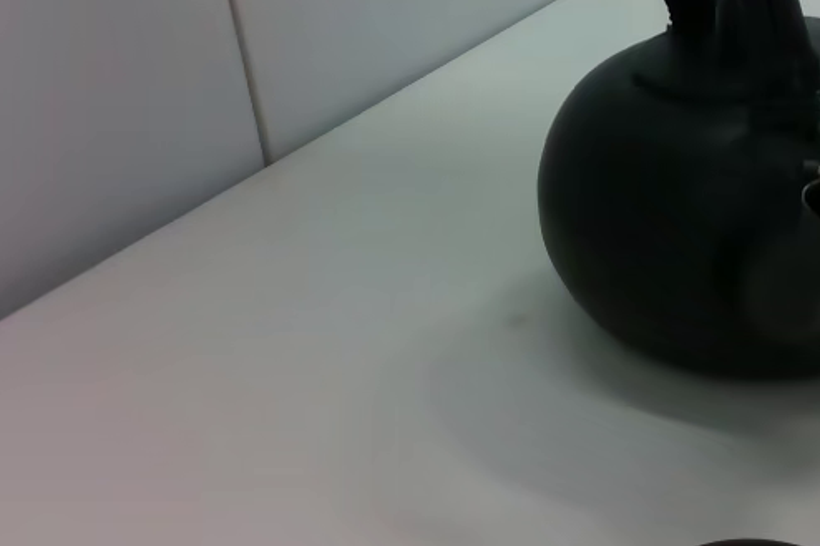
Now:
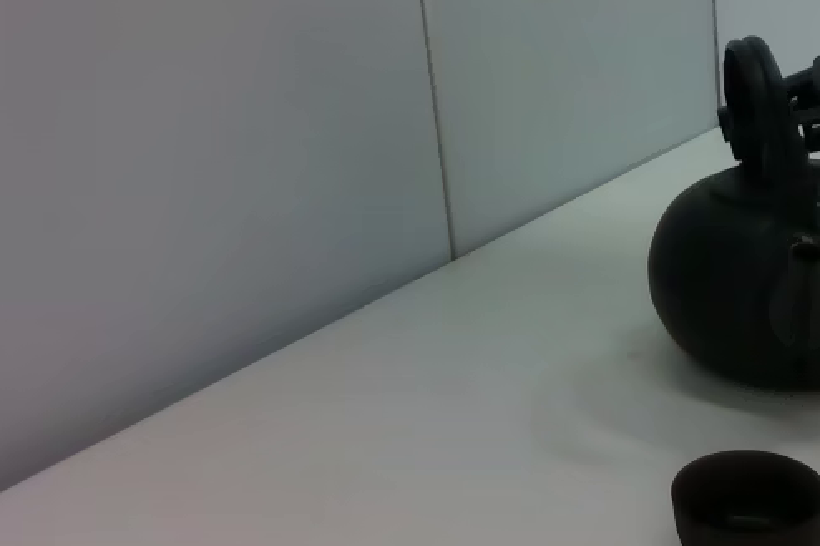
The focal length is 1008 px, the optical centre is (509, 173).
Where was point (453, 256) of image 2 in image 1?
[266, 161]
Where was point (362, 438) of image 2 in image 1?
[82, 503]
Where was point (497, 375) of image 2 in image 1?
[312, 366]
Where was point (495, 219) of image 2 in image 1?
[323, 107]
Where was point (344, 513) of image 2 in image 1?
out of view
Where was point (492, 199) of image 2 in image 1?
[316, 81]
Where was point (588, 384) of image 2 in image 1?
[451, 376]
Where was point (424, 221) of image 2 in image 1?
[215, 117]
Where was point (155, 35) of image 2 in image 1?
out of view
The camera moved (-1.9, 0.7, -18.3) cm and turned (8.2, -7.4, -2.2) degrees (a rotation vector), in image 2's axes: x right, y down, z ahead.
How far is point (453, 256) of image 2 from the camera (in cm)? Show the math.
In image 1: (266, 161)
Lens distortion: small
Without the rotation = (266, 161) rotated by (-8.2, 7.4, 2.2) degrees = (397, 298)
Disparity in x = 397 − 453 = -56 px
Pixels from centre = 397 − 509 = -112 px
Depth = (focal length × move right − pixels from centre × move ahead) / disparity = (1008 × (-1.9) − (-112) × (-18.3)) / (-56) = (-1915.2 − 2049.6) / (-56) = -3964.8 / (-56) = 70.8 cm
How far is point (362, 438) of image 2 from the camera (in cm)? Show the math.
In image 1: (82, 503)
Lens distortion: small
Without the rotation = (82, 503) rotated by (-8.2, 7.4, 2.2) degrees = (194, 637)
Disparity in y = 637 − 438 = 199 px
Pixels from centre = 637 − 173 = 464 px
Depth = (focal length × move down − pixels from centre × move ahead) / disparity = (1008 × 0.7 − 464 × (-18.3)) / 199 = (705.6 − (-8491.2)) / 199 = 9196.8 / 199 = 46.2 cm
